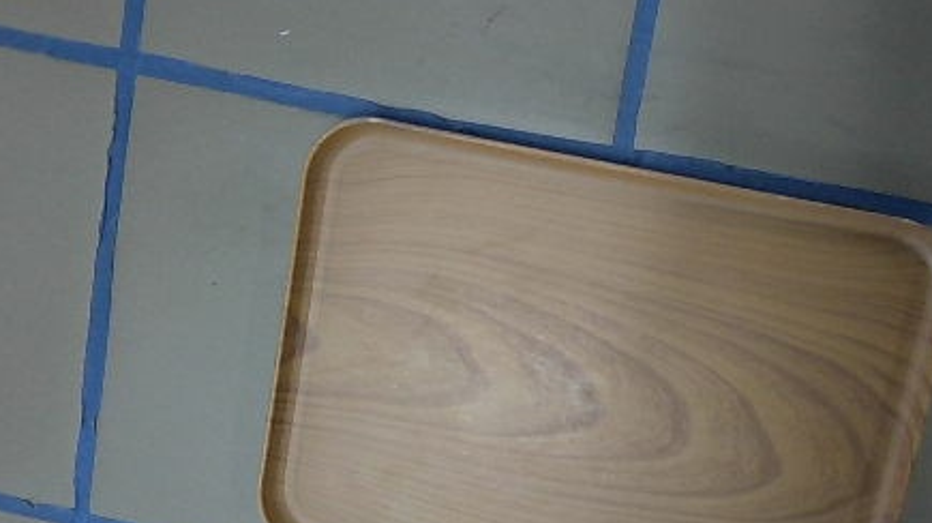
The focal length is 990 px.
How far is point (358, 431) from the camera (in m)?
0.49
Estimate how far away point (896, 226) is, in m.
0.45
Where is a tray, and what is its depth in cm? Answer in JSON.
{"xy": [603, 393], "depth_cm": 48.0}
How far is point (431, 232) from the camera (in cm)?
47.5
